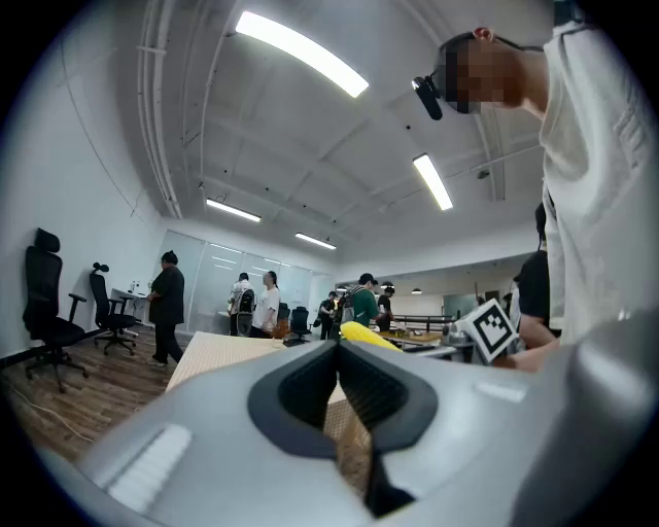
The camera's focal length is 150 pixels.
The camera is separated from the point at (x=450, y=239) by 3.12 metres.
The distance from the camera to the point at (x=345, y=235) is 5.00 metres.
In the real scene, the point at (x=427, y=229) and the point at (x=391, y=141) are separated by 2.39 metres, point to point.
In this photo, of the point at (x=427, y=229) and the point at (x=259, y=147), the one closer to the camera is the point at (x=259, y=147).
From where the picture was taken, the point at (x=420, y=178) is about 2.70 metres away.
The camera sees the point at (x=391, y=141) at a depth of 2.09 metres.
Looking through the camera, the point at (x=326, y=149) is about 2.33 metres away.
The Euclidean distance from the point at (x=450, y=239) to the point at (x=345, y=235) measures 3.03 metres.
